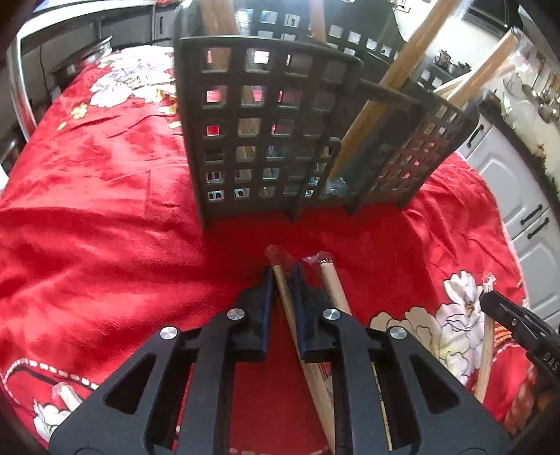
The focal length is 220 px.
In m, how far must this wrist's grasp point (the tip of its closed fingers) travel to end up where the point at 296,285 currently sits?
0.031

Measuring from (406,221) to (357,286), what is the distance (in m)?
0.084

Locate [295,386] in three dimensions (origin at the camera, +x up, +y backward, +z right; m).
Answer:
(-0.082, -0.085, 0.008)

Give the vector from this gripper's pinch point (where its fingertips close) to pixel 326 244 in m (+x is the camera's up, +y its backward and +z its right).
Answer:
(0.022, -0.003, 0.030)

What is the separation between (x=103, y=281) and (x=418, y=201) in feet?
0.821

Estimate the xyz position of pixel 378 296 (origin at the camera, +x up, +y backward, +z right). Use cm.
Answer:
(-4.6, -12.1, 6.2)

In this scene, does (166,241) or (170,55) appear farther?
(170,55)

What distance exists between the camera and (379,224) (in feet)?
0.505

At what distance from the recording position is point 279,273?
114 mm

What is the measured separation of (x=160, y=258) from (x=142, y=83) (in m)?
0.262

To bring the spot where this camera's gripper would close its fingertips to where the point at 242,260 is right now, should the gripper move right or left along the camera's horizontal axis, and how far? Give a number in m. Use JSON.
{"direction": "left", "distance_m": 0.020}

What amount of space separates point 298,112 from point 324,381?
0.414 ft

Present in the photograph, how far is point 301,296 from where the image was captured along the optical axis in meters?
0.091

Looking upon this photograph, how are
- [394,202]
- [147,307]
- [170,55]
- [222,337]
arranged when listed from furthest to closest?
[170,55] → [394,202] → [147,307] → [222,337]

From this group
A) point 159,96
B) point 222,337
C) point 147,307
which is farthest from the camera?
point 159,96

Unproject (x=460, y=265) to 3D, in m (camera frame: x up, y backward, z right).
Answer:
(-0.040, -0.152, 0.175)

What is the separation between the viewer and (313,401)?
0.081 metres

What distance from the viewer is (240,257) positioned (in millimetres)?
119

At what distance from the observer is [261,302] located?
9.0cm

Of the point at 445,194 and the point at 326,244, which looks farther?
the point at 445,194

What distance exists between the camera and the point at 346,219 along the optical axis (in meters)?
0.149

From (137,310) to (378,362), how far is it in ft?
0.374

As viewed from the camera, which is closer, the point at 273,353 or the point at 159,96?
the point at 273,353

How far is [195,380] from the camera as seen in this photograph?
47 millimetres

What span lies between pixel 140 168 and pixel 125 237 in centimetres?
5.8

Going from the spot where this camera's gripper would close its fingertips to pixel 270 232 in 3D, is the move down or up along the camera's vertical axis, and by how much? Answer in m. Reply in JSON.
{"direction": "up", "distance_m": 0.029}

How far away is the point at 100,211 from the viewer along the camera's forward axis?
0.103 metres
